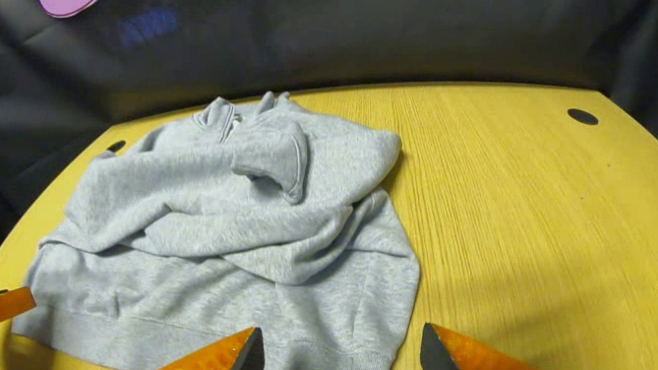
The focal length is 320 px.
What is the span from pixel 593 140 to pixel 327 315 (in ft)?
1.483

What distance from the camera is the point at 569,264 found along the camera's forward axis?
20.5 centimetres

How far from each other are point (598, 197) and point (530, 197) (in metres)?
0.094

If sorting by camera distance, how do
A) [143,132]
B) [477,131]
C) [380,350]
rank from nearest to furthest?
[380,350] < [477,131] < [143,132]

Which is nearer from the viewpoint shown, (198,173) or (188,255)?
(188,255)

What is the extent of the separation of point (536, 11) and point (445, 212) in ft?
1.564

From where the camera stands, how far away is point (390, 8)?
44.6cm

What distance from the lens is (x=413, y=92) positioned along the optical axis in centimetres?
52.0

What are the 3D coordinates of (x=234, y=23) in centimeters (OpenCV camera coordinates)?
(-16.9, -32.8, 47.8)

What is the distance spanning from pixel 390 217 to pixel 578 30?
57.4 cm

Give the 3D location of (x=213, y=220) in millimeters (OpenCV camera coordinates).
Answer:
(-100, 34, 260)

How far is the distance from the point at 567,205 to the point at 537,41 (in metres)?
0.396

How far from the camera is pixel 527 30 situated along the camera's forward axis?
42.4 cm

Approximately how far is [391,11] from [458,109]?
220 mm

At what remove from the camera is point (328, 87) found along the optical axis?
58.0cm

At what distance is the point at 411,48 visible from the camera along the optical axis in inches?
19.51

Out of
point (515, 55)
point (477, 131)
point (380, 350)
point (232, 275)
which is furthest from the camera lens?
point (515, 55)

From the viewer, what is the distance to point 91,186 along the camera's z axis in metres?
0.296

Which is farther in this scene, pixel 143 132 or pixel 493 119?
pixel 143 132

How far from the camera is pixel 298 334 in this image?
7.33 inches

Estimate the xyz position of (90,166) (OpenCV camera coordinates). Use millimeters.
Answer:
(-290, -30, 305)

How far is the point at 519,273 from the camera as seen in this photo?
21.3 cm

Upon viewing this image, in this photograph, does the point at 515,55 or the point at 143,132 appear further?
the point at 143,132
